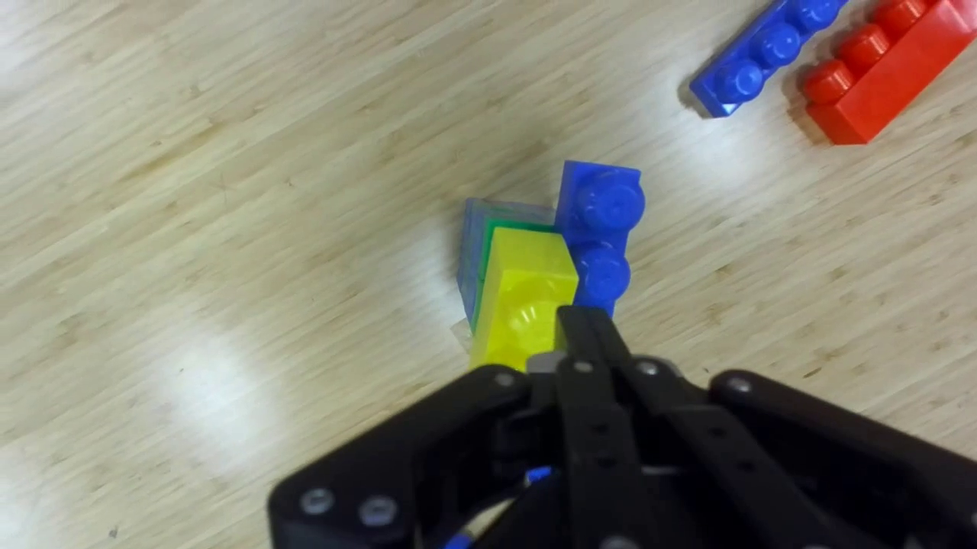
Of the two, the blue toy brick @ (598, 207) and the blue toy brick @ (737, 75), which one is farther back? blue toy brick @ (737, 75)
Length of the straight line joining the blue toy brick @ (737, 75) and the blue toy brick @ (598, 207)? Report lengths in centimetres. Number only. 19.2
